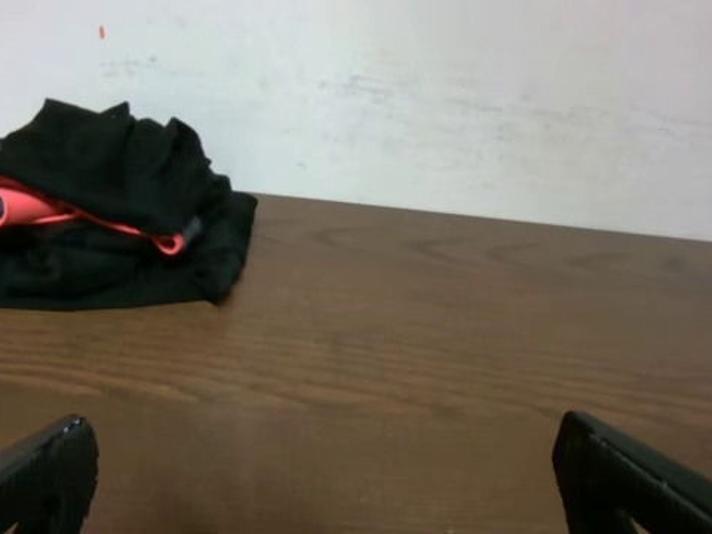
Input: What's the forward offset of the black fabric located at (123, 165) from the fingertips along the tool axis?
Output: Around 29.8 centimetres
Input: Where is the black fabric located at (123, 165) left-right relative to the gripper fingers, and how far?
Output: 14.9 centimetres left
